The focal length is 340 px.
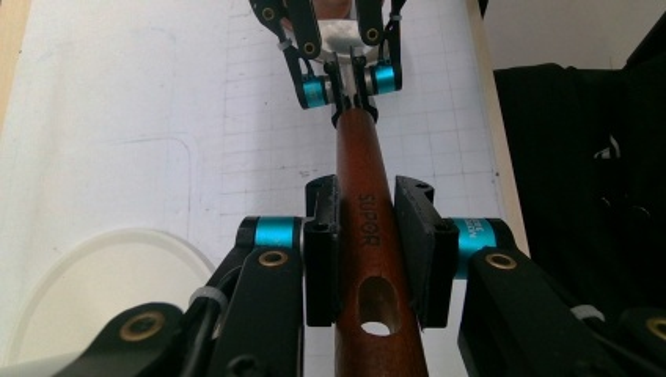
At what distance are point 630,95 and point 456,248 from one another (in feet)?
1.35

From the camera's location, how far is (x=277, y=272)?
2.68 inches

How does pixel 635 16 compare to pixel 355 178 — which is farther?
pixel 635 16

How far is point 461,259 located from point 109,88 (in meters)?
0.41

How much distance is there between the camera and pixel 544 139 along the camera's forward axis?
38.6cm

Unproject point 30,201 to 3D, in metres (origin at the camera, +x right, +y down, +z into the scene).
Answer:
(-0.308, 0.014, 0.345)

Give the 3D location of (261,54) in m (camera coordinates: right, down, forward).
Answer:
(-0.072, -0.135, 0.343)

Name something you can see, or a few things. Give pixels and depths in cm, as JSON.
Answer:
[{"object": "handle", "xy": [362, 165], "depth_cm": 13.9}]

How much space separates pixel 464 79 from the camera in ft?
0.99

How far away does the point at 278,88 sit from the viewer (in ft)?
1.08

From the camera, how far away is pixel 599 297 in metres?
0.35

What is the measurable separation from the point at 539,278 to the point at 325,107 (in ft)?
0.89

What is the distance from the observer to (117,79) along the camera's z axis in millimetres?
365

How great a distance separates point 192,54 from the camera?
35.7cm

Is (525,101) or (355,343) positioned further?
(525,101)

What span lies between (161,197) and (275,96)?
5.70 inches

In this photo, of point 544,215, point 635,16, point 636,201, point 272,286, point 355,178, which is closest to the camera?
point 272,286

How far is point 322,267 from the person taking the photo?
7.8 centimetres
